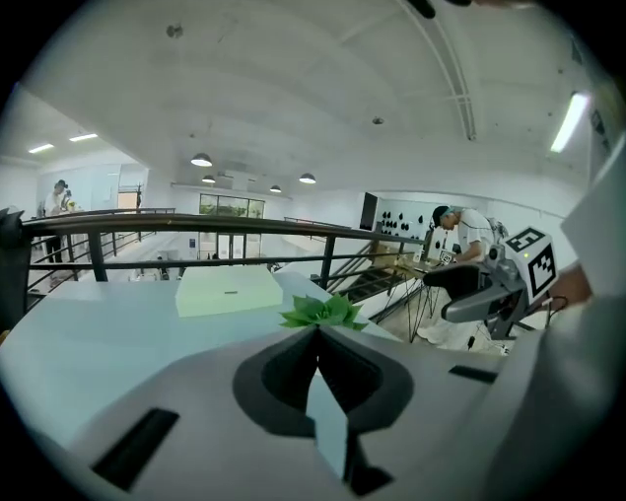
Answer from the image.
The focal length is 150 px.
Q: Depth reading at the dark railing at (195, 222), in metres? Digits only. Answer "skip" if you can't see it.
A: 0.57
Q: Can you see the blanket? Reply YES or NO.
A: NO
